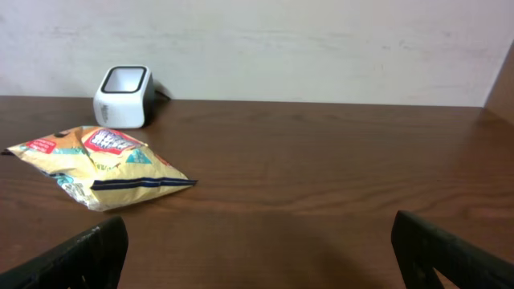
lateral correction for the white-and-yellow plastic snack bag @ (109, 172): left
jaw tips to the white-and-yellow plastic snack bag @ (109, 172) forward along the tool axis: 18 cm
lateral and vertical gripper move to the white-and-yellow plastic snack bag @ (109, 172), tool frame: left 17 cm, down 8 cm
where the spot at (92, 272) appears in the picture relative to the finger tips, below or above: below
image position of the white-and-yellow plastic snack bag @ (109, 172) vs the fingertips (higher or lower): higher
